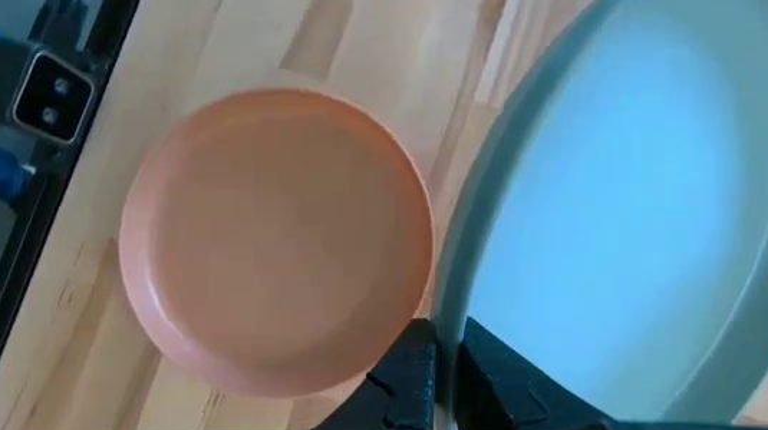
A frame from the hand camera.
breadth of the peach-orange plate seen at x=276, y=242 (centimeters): 18.8
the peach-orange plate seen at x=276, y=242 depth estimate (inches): 11.6
